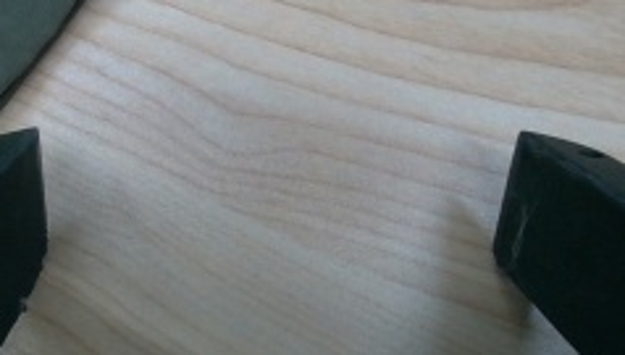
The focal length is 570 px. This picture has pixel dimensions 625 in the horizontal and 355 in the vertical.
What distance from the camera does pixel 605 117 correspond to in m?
0.123

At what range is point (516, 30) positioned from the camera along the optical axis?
0.129 metres

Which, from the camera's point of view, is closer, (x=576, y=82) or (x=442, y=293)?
(x=442, y=293)

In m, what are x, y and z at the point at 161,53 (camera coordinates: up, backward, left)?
(0.026, -0.115, 0.031)

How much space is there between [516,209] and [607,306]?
19 millimetres

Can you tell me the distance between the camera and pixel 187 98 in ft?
0.366

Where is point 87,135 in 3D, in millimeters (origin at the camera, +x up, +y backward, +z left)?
(8, -106, 44)

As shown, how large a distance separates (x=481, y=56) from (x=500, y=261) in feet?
0.143

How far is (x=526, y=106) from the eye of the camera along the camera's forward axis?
0.121 metres

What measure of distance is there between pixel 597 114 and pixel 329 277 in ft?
0.211

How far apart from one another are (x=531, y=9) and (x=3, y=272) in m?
0.118

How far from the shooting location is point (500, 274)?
108mm

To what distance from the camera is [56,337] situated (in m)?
0.092

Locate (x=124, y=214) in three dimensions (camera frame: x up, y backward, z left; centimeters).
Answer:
(-0.7, -10.1, 3.4)

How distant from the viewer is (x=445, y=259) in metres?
0.107

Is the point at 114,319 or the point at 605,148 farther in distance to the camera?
the point at 605,148

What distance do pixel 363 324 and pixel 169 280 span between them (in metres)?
0.034

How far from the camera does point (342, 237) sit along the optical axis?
0.105m

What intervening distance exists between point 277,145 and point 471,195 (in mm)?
37

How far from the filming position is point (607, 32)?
132 millimetres

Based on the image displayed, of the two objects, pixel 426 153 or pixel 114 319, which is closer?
pixel 114 319
